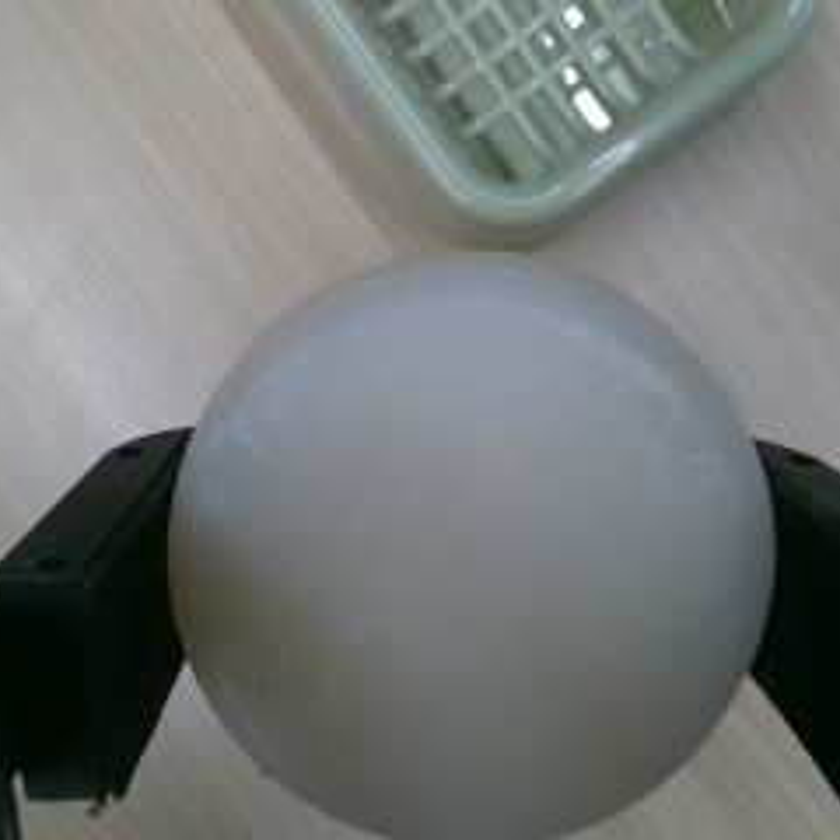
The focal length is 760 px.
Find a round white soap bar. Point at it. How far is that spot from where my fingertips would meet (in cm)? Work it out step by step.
Where the fingertips would meet: at (437, 463), depth ≈ 11.2 cm
Round white soap bar: at (474, 530), depth ≈ 7.5 cm
Ahead = object depth − fingertip depth = 7.5 − 11.2 = -3.7 cm
Right of the fingertips ≈ 0.1 cm
Down from the fingertips ≈ 0.4 cm
Straight-line distance = √(ahead² + right² + down²) = √((-3.7)² + 0.1² + 0.4²) = 3.7 cm
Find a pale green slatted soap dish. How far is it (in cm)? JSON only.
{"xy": [523, 96], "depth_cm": 16.2}
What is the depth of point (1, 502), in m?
0.188
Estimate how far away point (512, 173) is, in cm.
16.4
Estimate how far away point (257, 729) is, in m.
0.081
